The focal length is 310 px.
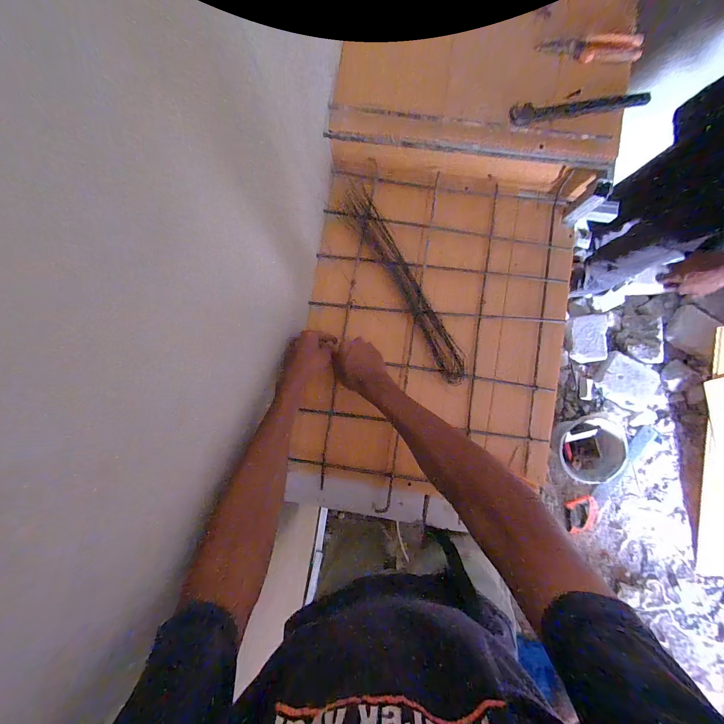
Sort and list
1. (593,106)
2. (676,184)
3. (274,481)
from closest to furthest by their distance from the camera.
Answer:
(274,481), (593,106), (676,184)

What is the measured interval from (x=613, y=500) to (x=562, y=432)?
0.478 metres

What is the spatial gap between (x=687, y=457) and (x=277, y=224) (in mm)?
1894

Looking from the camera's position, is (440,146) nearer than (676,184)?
Yes

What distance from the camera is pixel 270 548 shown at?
370mm

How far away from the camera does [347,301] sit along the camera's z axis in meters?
0.654

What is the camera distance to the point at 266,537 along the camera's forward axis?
37.2 cm

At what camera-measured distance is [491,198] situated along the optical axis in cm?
66.0

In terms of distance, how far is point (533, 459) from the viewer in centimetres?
61.6

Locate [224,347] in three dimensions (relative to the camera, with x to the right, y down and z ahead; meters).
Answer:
(-0.182, -0.018, 0.407)

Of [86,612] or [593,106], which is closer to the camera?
[86,612]

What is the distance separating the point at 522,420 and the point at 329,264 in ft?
1.673

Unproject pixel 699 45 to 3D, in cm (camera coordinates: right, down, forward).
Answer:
(80.7, -75.6, 73.8)

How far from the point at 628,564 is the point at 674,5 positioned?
1942 millimetres

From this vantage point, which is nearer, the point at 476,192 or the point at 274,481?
the point at 274,481

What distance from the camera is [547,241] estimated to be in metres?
0.656

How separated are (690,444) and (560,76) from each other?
1.565 meters

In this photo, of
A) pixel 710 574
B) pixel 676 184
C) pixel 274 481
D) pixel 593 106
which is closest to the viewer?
pixel 274 481

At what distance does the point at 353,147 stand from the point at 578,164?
442 millimetres

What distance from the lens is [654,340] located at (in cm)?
134.2

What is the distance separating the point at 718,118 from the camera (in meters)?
0.655

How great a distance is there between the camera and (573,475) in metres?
1.288

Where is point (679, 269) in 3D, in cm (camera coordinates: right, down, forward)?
(69.7, -20.3, 67.7)
